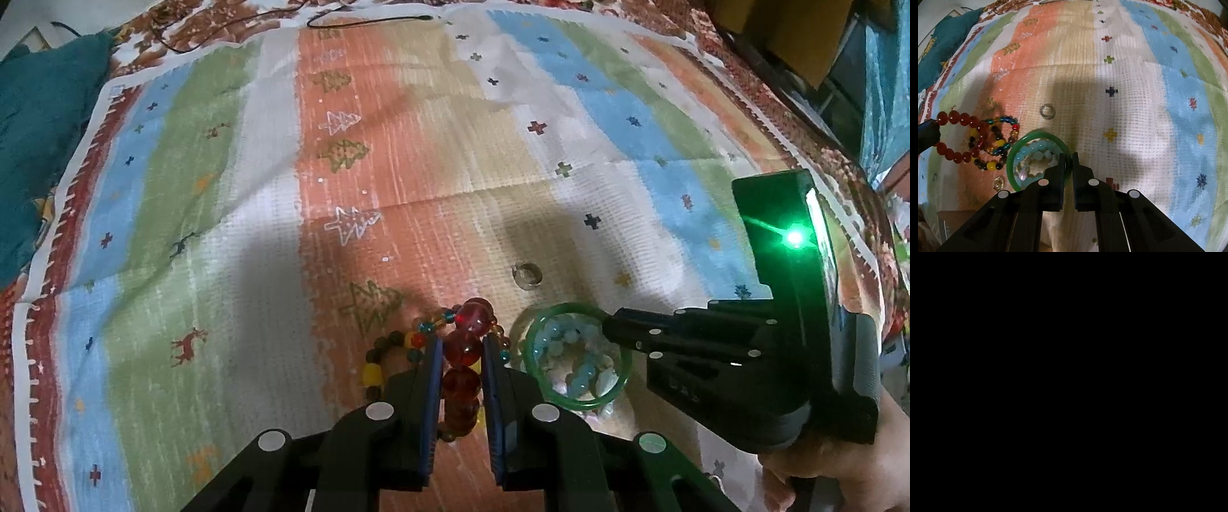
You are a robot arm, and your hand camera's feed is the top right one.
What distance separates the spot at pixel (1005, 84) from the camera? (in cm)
~19.2 cm.

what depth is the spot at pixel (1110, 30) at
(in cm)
~20.2 cm.

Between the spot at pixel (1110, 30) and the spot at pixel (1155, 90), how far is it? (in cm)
~16.0 cm.

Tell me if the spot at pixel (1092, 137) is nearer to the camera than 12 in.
Yes.

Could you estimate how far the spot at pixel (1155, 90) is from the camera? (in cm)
~14.6 cm.

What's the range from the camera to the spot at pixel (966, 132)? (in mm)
~172 mm.

